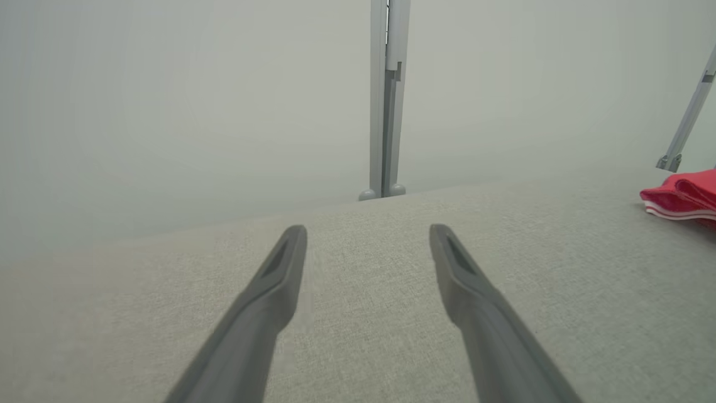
From the pale grey post located at (391, 85), how far is pixel (480, 92)? (Unit: m) Leave out the unit.
0.207

How far is pixel (606, 92) from pixel (368, 87)? (Unit: m) Leave out the unit.
0.650

Please report the distance between the lens and pixel (505, 212). (Unit: m) Leave out the unit.
0.342

Are the camera and the pale grey post located at (391, 85) separated by more than 1 m?
No

From the camera, how far is pixel (41, 26)? (Unit: m) Leave out the unit.
0.430

Figure out the depth difference between pixel (606, 92) and the closer pixel (138, 143)
(Unit: m) Leave out the unit.
0.228

distance camera pixel (480, 92)
(Unit: m) Leave out the unit.
0.668

Where along the depth axis is pixel (510, 62), counting from the camera? (Unit: m) Leave out the unit.
0.653

